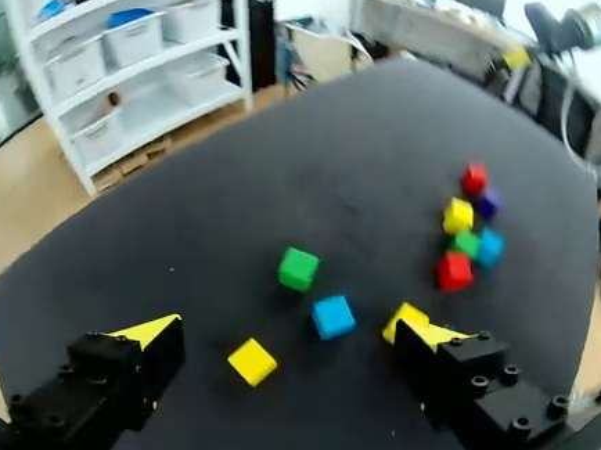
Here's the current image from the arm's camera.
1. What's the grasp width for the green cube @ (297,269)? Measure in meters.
0.034 m
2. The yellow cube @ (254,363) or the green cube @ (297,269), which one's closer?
The yellow cube.
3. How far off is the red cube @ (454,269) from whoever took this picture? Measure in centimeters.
That's 27.6 cm.
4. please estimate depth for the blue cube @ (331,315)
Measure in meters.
Approximately 0.252 m.
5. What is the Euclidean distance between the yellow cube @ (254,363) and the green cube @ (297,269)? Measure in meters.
Around 0.100 m, point to point.
